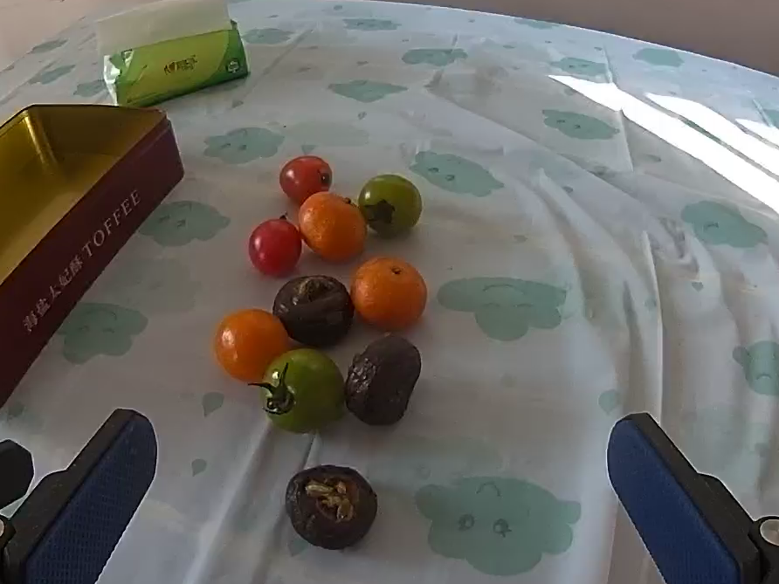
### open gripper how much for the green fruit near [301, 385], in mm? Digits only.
35

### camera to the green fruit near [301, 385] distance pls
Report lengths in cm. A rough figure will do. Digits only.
21

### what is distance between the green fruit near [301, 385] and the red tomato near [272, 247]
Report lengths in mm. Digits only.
98

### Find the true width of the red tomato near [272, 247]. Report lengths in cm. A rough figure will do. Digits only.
3

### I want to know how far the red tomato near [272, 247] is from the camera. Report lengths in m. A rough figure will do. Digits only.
0.29

